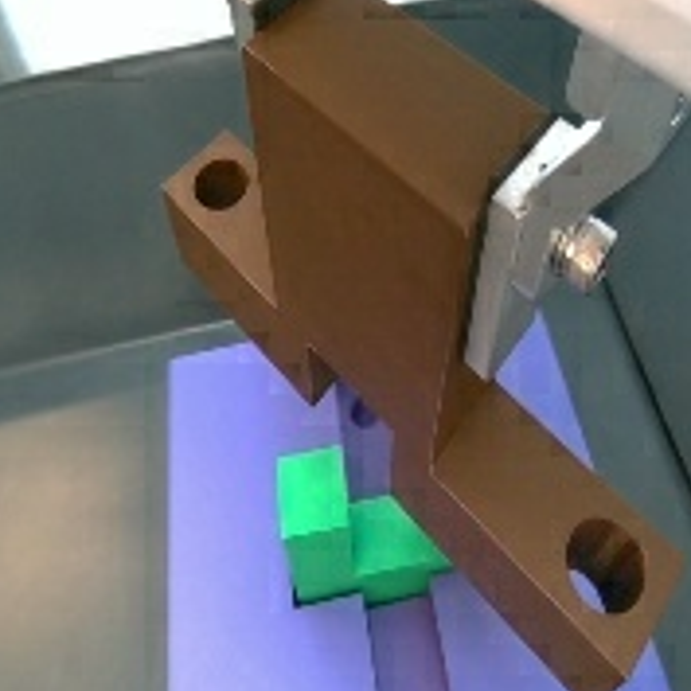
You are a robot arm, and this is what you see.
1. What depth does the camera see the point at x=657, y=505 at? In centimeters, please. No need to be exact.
37 cm from the camera.
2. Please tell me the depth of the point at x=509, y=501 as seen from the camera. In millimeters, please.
160 mm from the camera.
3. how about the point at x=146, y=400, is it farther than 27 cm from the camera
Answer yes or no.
Yes.
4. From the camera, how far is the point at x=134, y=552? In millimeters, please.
I'd estimate 376 mm.
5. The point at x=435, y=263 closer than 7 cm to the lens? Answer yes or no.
No.
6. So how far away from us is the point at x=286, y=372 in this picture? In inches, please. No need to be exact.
The camera is 8 in from the point at x=286, y=372.
